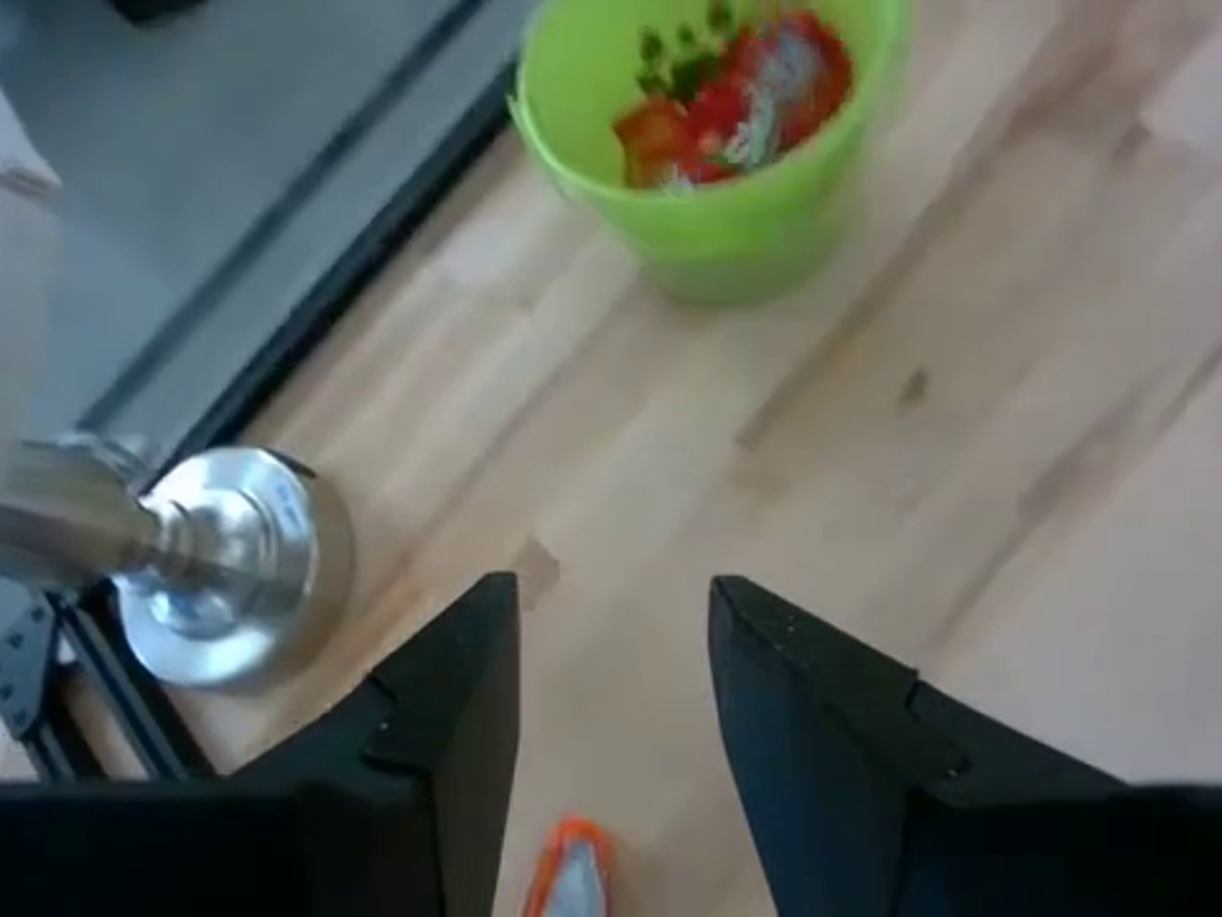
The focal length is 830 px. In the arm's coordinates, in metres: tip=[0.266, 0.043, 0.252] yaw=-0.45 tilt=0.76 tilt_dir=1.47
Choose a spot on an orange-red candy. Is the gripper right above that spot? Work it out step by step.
Orange-red candy: at (568, 874)
Spot straight below the gripper: (764, 721)
Gap right in the picture ≈ -0.081 m
Gap up in the picture ≈ -0.059 m
Picture right, in the arm's axes = (cos(yaw), sin(yaw)) = (cos(-0.45), sin(-0.45)) = (0.900, -0.435)
Picture up, in the arm's axes = (-sin(yaw), cos(yaw)) = (0.435, 0.900)
Move = gap right × picture right + gap up × picture up = -0.081 × (0.900, -0.435) + (-0.059) × (0.435, 0.900) = (-0.099, -0.018) m
Goal = tip + move = (0.266, 0.043) + (-0.099, -0.018) = (0.167, 0.025) m
Distance to move = √((-0.099)² + (-0.018)²) = 0.101 m
Lined up (within 0.02 m)? 0.101 ≥ 0.02, so no
